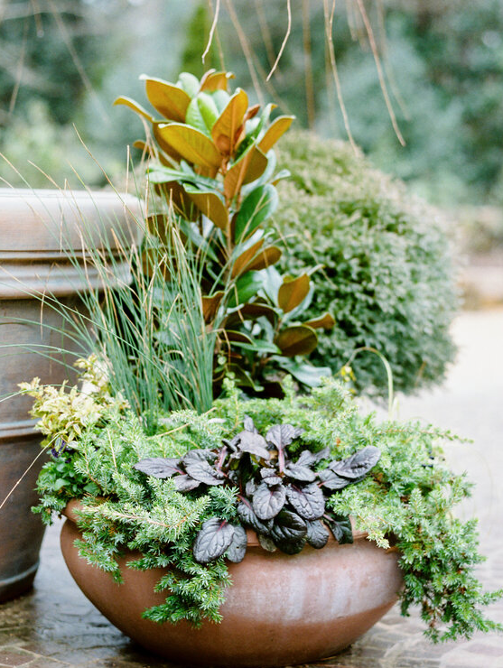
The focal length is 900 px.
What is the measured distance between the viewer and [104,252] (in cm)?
233

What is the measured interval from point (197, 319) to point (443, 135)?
12.9m

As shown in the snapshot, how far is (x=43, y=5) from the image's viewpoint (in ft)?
44.9

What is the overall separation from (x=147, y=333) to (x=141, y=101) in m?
11.1

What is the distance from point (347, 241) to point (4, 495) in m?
1.49

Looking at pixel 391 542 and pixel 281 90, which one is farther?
pixel 281 90

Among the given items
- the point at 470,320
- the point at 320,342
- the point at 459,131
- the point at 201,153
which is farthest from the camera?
the point at 459,131

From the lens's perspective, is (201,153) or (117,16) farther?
(117,16)

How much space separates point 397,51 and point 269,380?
1287 cm

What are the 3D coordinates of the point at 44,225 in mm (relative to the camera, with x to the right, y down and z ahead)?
(-500, -263, 2151)

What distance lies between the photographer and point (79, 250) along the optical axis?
224 centimetres

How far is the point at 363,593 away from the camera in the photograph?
6.53 ft

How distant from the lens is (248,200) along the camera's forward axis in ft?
8.04

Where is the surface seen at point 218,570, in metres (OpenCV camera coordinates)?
(-0.07, 0.48, 1.83)

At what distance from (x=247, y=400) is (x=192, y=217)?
0.54 m

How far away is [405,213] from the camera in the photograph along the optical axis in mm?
3321

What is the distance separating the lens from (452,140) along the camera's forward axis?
14.6 m

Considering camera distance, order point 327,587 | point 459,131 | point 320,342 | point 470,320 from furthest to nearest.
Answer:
point 459,131 → point 470,320 → point 320,342 → point 327,587

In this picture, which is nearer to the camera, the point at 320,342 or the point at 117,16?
the point at 320,342

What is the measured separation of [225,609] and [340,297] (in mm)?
1527

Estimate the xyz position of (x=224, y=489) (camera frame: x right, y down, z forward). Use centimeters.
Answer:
(-6, 33, 193)

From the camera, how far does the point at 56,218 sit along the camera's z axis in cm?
218

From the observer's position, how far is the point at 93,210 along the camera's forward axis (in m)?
2.31
